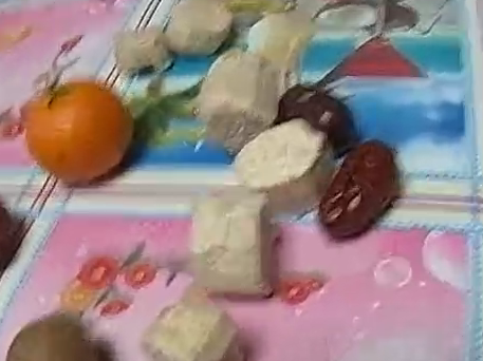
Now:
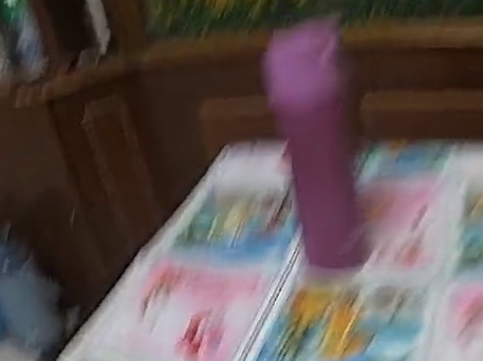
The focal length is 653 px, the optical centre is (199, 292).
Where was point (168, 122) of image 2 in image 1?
out of view
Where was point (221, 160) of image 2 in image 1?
out of view
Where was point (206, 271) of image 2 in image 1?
out of view
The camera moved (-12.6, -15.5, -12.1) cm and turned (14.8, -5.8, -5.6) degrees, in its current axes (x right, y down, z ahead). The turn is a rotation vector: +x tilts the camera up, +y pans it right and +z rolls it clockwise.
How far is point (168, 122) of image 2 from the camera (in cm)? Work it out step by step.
Same point in image 1: out of view, so can't triangulate
Depth by eye ≈ 166.1 cm
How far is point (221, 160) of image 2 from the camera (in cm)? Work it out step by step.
Same point in image 1: out of view, so can't triangulate
Depth by eye ≈ 81.6 cm
